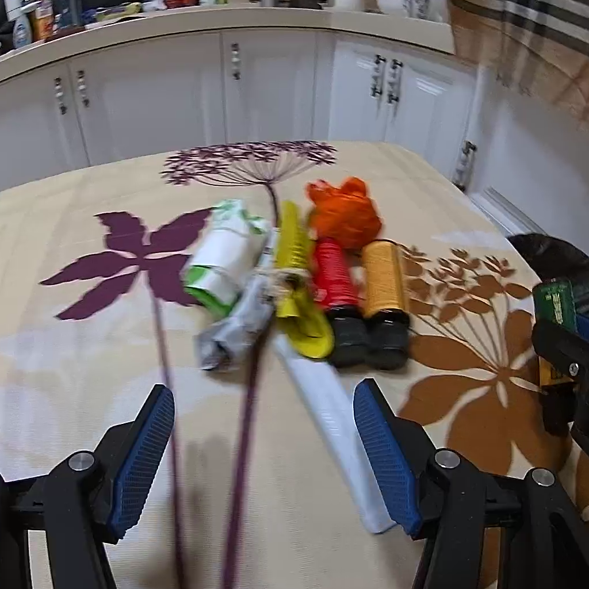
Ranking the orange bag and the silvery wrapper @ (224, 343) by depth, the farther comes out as the orange bag.
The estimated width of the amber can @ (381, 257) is 0.021 m.
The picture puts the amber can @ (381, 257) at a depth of 0.178 m.
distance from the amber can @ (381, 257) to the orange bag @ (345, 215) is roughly 0.033 m
